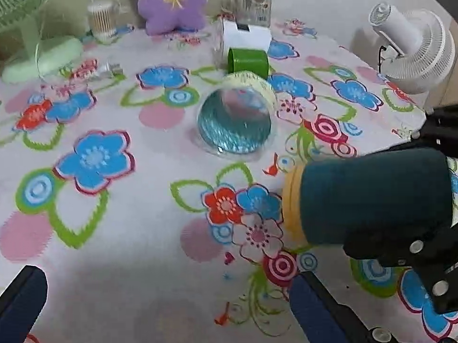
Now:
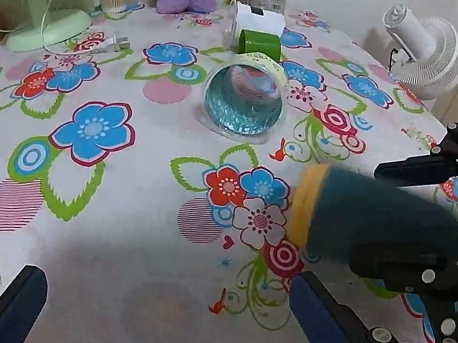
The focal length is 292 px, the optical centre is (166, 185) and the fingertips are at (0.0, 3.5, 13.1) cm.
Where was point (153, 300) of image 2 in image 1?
[162, 316]
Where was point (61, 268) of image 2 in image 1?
[75, 292]
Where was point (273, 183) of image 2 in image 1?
[268, 198]
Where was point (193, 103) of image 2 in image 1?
[187, 126]
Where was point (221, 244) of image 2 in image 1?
[223, 261]
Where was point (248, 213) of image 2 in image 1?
[246, 229]
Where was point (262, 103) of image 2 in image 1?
[254, 120]
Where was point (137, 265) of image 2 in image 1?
[145, 285]
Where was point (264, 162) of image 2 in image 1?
[259, 179]
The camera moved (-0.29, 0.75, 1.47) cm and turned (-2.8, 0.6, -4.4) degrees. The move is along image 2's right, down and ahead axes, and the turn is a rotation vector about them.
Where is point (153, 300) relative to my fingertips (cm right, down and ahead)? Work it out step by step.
In image 1: (162, 316)
Lens distortion: too large to triangulate
Depth ≈ 17.1 cm
Right of the camera ≈ -0.8 cm
Down from the camera ≈ 7.1 cm
Offset = (right, down, depth) − fingertips = (-0.8, 7.1, 17.1) − (0.0, 3.5, 13.1) = (-0.8, 3.6, 4.0) cm
If I closed now, would that point be between the fingertips? no
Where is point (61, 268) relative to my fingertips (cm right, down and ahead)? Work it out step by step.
In image 1: (75, 292)
Lens distortion: too large to triangulate
Depth ≈ 18.5 cm
Right of the camera ≈ -7.2 cm
Down from the camera ≈ 5.7 cm
Offset = (right, down, depth) − fingertips = (-7.2, 5.7, 18.5) − (0.0, 3.5, 13.1) = (-7.2, 2.2, 5.4) cm
If I closed now, would that point be between the fingertips? no
